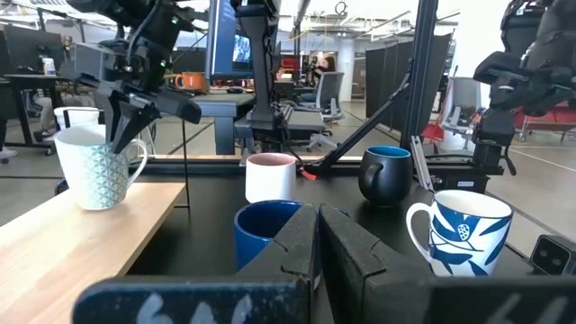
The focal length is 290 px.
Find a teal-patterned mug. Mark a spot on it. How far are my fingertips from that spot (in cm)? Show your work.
Where the fingertips would meet: at (317, 215), depth ≈ 11.0 cm
Teal-patterned mug: at (94, 167), depth ≈ 40.2 cm
Ahead = object depth − fingertip depth = 40.2 − 11.0 = 29.2 cm
Right of the fingertips ≈ -28.2 cm
Down from the fingertips ≈ -1.5 cm
Distance = √(ahead² + right² + down²) = √(29.2² + (-28.2)² + (-1.5)²) = 40.6 cm
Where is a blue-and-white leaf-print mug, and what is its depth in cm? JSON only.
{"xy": [471, 216], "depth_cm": 31.2}
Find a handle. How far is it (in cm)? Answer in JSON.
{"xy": [418, 206], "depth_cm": 37.7}
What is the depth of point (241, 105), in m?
1.148
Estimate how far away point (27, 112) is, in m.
3.570
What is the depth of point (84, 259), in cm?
32.3
